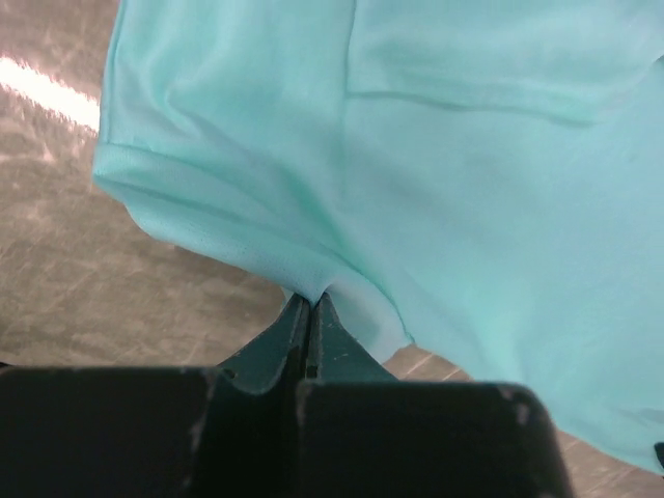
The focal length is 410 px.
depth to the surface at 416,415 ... 3.2 centimeters
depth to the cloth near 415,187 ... 22.4 centimeters
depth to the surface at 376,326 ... 19.9 centimeters
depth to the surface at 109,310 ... 21.6 centimeters
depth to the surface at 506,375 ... 30.4 centimeters
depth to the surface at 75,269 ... 20.2 centimeters
